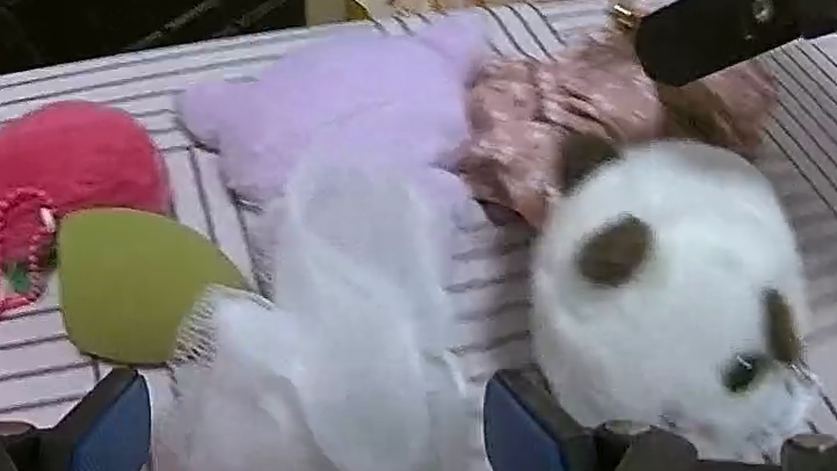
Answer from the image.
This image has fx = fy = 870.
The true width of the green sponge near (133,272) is 5 cm.
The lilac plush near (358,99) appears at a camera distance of 25 cm.
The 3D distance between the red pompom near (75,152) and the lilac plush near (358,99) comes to 8 cm.
